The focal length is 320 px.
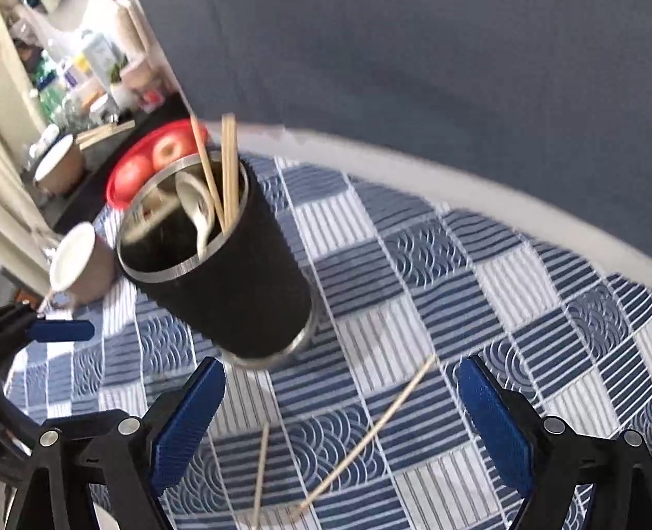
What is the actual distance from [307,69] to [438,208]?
233 mm

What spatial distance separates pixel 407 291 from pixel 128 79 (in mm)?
592

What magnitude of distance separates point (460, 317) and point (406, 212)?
0.133 meters

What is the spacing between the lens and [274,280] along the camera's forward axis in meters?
0.213

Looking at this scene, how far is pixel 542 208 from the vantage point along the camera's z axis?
312 mm

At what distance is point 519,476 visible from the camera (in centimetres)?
5.7

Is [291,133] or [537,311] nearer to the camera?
[537,311]

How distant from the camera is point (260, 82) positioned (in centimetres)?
39.7

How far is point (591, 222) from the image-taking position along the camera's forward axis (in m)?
0.280

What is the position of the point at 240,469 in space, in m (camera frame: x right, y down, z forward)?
(-0.078, 0.182, 0.237)

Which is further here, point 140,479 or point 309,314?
point 309,314

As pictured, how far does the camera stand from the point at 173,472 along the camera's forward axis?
67 millimetres

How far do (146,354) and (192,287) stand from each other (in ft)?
0.701

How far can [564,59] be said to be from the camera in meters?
0.168

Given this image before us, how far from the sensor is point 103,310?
35.5cm

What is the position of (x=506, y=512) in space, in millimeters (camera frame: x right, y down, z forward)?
(150, 208, 175)

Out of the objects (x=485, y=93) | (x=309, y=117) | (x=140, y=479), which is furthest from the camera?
(x=309, y=117)

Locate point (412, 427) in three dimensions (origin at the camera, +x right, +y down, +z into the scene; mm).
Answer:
(71, 135, 235)

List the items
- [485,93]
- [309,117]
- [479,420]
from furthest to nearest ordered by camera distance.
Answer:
1. [309,117]
2. [485,93]
3. [479,420]

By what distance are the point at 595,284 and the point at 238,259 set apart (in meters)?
0.353

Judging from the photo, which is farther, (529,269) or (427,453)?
(529,269)

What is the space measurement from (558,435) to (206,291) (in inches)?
6.91

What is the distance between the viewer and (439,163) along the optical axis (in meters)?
0.362
